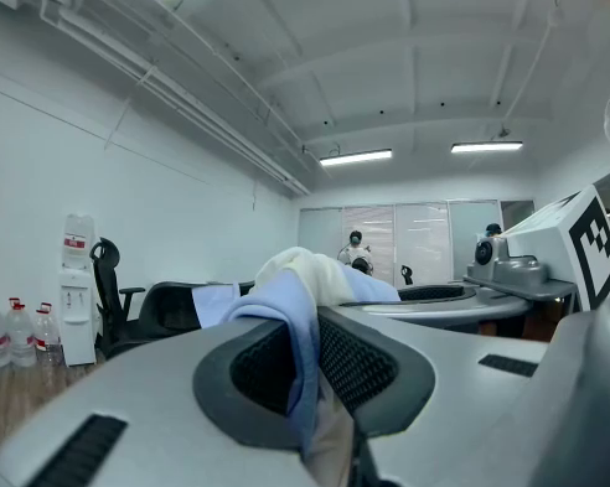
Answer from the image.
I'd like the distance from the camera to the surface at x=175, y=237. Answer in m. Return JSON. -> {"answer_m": 2.02}
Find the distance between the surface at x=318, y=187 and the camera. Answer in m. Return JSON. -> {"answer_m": 4.19}
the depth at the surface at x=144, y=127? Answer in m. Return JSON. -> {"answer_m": 1.46}
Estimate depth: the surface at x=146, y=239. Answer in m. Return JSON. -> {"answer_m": 1.71}
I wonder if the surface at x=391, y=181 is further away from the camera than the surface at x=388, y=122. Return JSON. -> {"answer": true}
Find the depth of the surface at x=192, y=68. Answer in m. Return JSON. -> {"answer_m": 1.60}
